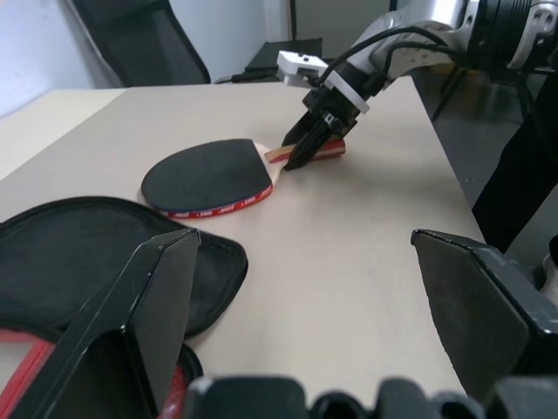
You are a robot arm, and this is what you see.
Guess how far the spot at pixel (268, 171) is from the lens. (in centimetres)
It's about 40.2 centimeters away.

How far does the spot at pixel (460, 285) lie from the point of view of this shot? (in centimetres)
Roughly 7.7 centimeters.

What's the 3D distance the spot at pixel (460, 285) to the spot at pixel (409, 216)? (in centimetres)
They're about 26.8 centimeters apart.

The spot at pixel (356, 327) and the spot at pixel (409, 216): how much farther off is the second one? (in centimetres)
The spot at pixel (409, 216) sits 8.8 centimeters further back.

